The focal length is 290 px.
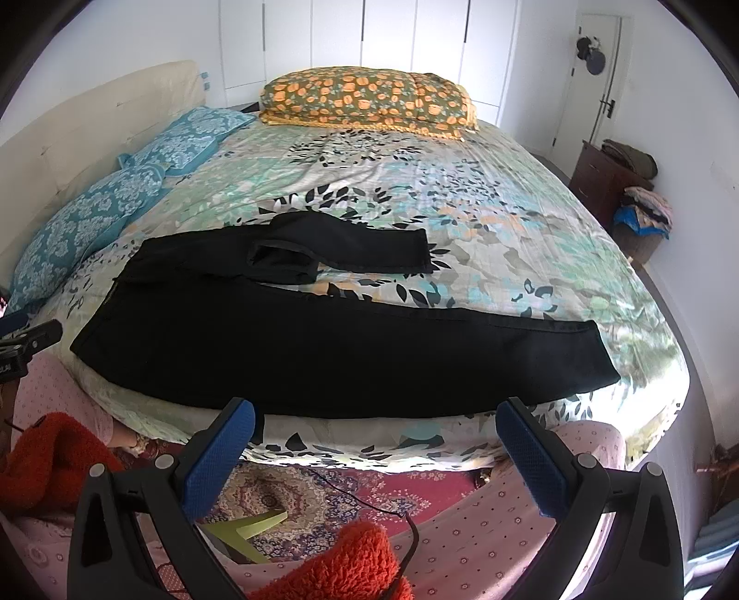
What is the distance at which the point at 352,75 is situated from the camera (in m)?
0.89

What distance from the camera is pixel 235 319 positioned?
38.5cm

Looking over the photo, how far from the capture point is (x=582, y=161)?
54.50 inches

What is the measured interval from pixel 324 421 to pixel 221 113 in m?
1.56

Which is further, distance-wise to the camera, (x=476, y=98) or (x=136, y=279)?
(x=476, y=98)

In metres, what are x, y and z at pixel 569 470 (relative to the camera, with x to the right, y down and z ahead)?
(0.058, 0.045, 0.060)

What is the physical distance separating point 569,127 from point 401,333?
125.89 inches

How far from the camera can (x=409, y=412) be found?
0.32 meters

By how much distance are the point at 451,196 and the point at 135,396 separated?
0.78m

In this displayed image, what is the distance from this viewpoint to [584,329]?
0.38 metres

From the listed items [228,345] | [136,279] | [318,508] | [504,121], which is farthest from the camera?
[504,121]

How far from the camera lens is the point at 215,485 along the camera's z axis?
0.07 meters

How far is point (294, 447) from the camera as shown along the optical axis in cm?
30.5

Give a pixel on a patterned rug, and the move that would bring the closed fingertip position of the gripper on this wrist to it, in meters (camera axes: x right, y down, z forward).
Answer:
(324,489), offset (-0.125, 0.401, 0.493)

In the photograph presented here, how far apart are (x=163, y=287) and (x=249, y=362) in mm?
261

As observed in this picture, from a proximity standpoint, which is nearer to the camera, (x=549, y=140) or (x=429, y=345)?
(x=429, y=345)

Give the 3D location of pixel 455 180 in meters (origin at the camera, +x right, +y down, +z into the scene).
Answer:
(0.236, -0.393, 0.726)

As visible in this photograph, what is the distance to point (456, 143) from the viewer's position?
961mm
